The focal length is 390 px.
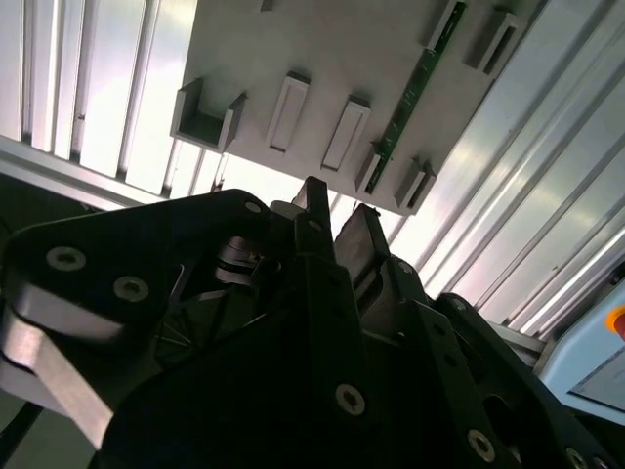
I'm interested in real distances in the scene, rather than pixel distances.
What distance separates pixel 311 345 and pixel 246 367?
0.50 inches

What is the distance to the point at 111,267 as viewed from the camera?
0.242 ft

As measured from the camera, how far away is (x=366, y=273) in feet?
0.43

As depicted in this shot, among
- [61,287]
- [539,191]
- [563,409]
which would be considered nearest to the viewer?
[61,287]

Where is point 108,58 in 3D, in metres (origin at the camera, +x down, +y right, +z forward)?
(-0.128, -0.149, 0.282)

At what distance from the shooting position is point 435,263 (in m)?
0.36

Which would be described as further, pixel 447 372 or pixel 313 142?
pixel 313 142

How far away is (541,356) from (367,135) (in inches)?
12.02

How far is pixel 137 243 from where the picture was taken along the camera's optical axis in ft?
0.27

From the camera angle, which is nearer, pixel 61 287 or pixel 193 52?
pixel 61 287

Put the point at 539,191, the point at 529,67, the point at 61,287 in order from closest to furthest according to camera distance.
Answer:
1. the point at 61,287
2. the point at 529,67
3. the point at 539,191

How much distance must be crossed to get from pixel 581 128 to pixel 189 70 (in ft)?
0.97

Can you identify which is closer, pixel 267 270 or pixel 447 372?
pixel 447 372

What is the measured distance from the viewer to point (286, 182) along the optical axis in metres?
0.33

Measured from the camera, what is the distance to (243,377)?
69 millimetres

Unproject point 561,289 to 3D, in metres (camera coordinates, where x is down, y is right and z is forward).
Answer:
(0.057, 0.243, 0.372)

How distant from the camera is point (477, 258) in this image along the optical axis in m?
0.36

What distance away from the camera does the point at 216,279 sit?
0.352ft

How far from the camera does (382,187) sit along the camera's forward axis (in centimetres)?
31.6

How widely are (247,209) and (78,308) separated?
55 mm

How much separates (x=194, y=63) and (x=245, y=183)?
0.10 meters

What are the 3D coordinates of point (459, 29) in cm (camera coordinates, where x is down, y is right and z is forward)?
(-13.5, 9.9, 25.6)

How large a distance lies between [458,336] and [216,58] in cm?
24.8
